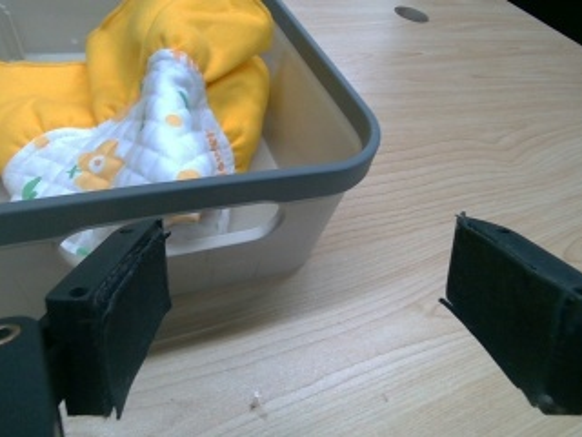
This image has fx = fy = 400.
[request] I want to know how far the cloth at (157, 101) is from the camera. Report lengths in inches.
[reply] Approx. 6.6 in.
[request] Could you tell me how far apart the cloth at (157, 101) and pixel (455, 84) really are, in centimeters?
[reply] Approx. 36.4 cm.
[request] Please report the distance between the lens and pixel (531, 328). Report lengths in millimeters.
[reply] Approx. 75 mm.
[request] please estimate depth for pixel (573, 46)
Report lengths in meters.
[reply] Approx. 0.589 m.
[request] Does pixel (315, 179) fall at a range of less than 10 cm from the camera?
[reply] No.
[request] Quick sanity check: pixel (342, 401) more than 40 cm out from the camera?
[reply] No.
